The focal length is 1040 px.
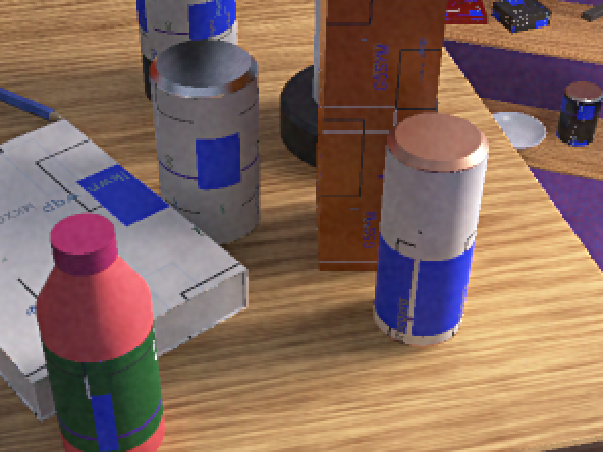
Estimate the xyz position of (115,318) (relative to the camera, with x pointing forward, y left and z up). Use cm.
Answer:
(47.9, 8.7, -4.3)

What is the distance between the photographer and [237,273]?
614 millimetres

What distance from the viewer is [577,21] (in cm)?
198.0

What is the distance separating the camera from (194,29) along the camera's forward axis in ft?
2.508

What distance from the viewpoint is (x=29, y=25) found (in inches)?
36.14

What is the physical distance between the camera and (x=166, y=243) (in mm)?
635

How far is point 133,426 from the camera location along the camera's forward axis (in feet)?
1.715

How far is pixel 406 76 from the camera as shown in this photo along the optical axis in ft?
1.888

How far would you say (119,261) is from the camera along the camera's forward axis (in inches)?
19.10

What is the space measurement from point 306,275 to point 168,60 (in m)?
0.161

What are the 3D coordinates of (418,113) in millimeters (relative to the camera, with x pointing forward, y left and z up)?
(591, -66, 64)

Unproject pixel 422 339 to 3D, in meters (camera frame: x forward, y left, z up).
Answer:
(0.604, -0.070, -0.066)

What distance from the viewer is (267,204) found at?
71.9 centimetres
